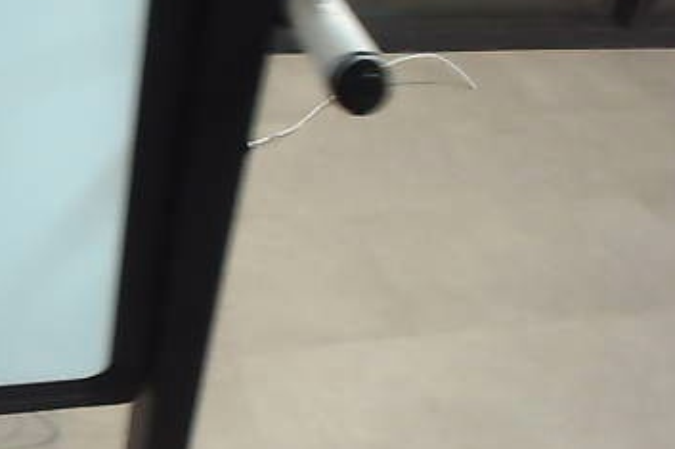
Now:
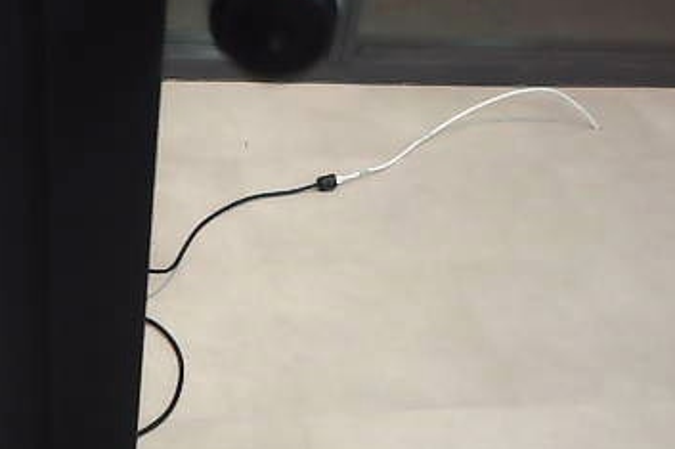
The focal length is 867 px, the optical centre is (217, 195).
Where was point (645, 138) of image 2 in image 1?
[516, 96]
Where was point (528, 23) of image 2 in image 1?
out of view
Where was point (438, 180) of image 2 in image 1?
[339, 140]
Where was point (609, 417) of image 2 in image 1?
[492, 340]
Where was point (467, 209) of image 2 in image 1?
[365, 165]
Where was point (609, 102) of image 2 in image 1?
[484, 63]
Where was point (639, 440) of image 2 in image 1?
[518, 358]
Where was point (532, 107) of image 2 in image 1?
[418, 71]
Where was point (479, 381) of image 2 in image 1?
[383, 316]
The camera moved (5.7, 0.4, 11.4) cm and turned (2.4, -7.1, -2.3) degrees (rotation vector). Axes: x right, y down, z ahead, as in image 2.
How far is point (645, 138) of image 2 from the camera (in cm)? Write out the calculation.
Match in image 1: (516, 96)
Lens distortion: small
With the camera's turn undone = (516, 96) rotated by (-2.4, 7.1, 2.3) degrees = (644, 143)
Shift in y = 143 − 138 = 5 px, too small to triangulate
Depth by eye ≈ 182.8 cm
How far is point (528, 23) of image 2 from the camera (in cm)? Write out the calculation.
Match in image 1: out of view, so can't triangulate
Depth by eye ≈ 191.8 cm
